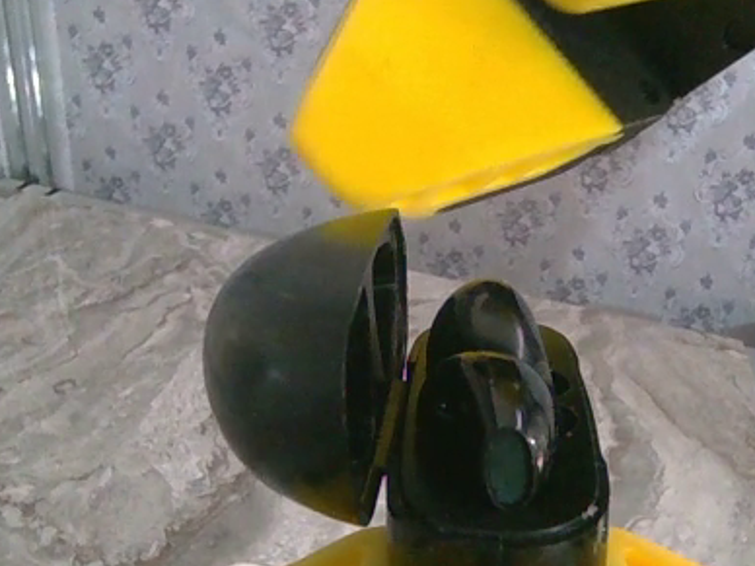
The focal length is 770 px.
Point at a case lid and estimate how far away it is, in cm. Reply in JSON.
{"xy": [306, 327], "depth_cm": 7.1}
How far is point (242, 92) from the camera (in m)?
0.69
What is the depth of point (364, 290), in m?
0.07
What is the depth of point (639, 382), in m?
0.55
